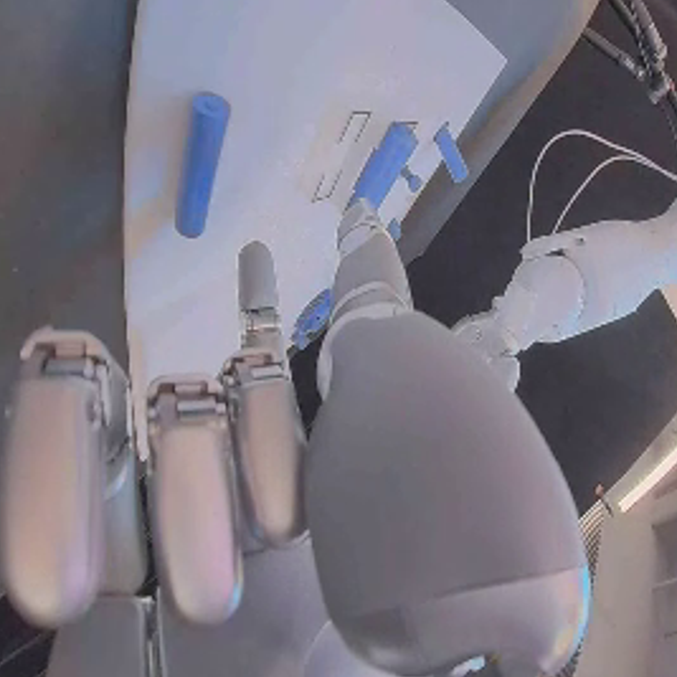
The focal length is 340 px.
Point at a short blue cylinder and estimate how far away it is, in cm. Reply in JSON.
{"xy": [206, 122], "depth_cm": 10.1}
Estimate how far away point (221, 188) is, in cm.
15.1
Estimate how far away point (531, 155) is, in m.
0.679
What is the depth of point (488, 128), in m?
0.470
